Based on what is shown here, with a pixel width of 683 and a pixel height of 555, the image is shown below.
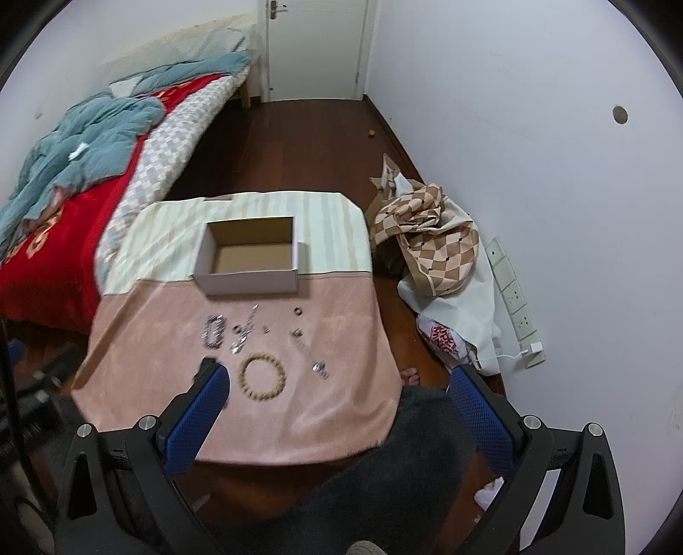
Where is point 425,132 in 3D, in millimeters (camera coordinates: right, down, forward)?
(454, -827, 1159)

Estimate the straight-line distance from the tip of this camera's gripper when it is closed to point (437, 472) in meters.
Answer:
0.25

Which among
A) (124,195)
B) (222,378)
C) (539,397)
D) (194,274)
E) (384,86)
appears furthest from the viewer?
(384,86)

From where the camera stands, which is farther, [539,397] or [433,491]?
[539,397]

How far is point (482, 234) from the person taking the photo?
2.843 feet

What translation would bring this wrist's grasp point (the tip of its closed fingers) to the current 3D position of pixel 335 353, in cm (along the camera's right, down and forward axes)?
(-0.7, 6.6, 29.0)

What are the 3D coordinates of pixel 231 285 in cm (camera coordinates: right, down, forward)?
(-18.6, -0.8, 42.7)

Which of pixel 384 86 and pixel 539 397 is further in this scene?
pixel 384 86

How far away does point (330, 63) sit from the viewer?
1670mm

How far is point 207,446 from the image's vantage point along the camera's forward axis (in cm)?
31.9

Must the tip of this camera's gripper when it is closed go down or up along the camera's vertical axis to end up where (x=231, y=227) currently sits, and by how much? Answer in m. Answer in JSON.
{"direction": "up", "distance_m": 0.156}

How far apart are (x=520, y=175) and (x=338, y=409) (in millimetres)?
809

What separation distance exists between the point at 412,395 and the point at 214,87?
1.67 m

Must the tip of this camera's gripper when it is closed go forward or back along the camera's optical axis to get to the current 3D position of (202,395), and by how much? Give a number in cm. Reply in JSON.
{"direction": "back", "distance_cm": 4.9}

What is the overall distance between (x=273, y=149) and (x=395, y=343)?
1378 millimetres

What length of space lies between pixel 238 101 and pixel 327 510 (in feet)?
8.90

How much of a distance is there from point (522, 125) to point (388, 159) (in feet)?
2.04

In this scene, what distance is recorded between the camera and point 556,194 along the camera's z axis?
0.49m

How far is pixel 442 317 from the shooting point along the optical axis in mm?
787

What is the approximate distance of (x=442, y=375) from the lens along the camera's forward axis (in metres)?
0.84

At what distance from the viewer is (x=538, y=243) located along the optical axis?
0.59m

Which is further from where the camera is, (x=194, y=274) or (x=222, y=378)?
(x=194, y=274)

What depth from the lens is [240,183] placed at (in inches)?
50.58

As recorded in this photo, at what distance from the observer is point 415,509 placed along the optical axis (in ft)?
0.74

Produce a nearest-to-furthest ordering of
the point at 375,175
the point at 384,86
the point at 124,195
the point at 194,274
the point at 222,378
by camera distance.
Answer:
the point at 222,378
the point at 194,274
the point at 124,195
the point at 375,175
the point at 384,86

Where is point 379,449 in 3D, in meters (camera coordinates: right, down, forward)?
(0.054, 0.214, 0.305)

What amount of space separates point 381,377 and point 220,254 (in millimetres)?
385
